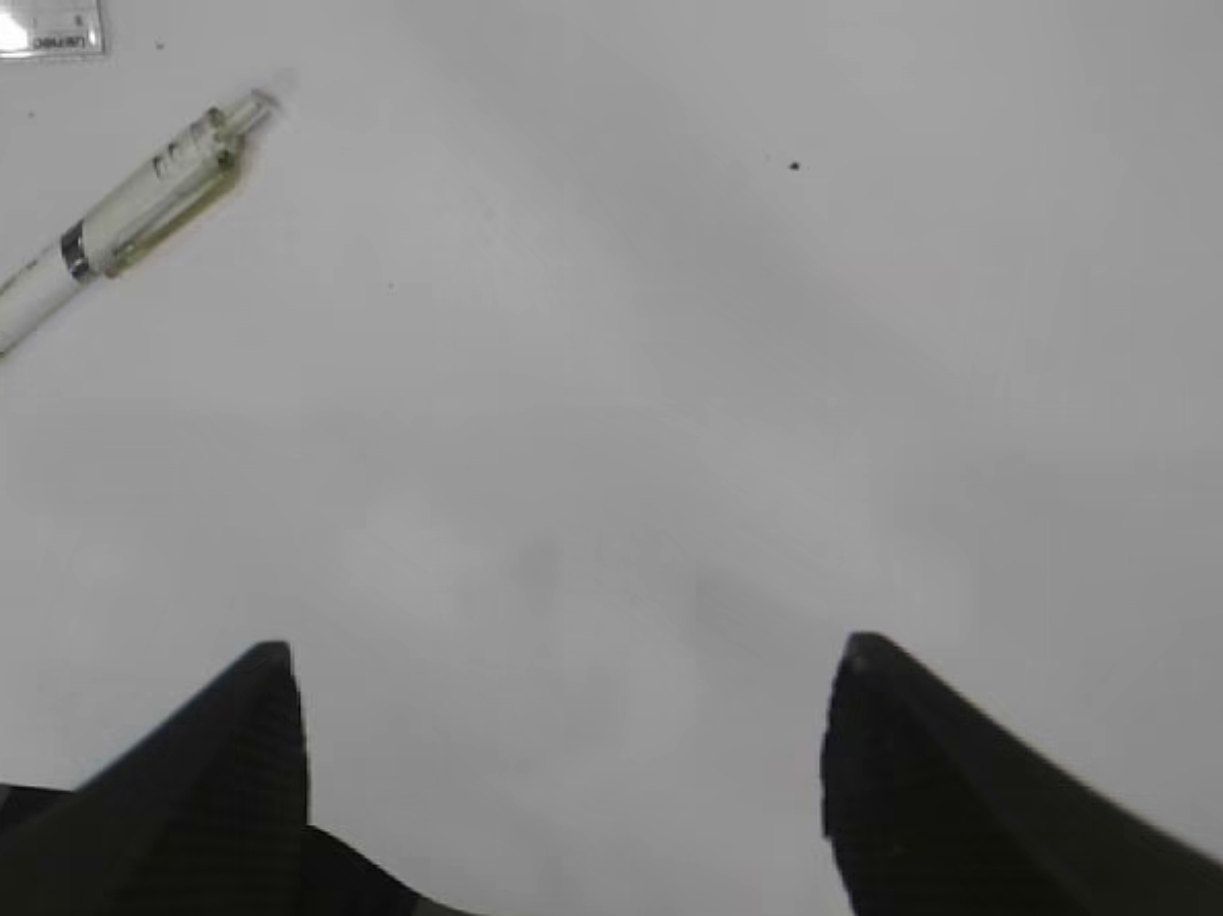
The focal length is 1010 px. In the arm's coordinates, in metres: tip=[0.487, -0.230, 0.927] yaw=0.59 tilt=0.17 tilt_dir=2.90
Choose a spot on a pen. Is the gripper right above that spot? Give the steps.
Pen: pixel (196, 165)
Where the gripper would land: (609, 394)
Offset right in the picture ≈ -0.098 m
Offset up in the picture ≈ 0.053 m
Picture right, in the arm's axes = (cos(yaw), sin(yaw)) = (cos(0.59), sin(0.59)) = (0.831, 0.556)
Picture up, in the arm's axes = (-sin(yaw), cos(yaw)) = (-0.556, 0.831)
Move = offset right × picture right + offset up × picture up = -0.098 × (0.831, 0.556) + 0.053 × (-0.556, 0.831) = (-0.111, -0.010) m
New position = tip + move = (0.487, -0.230) + (-0.111, -0.010) = (0.376, -0.240) m
Distance to move = √((-0.111)² + (-0.010)²) = 0.111 m
Lined up (within 0.02 m)? 0.111 ≥ 0.02, so no
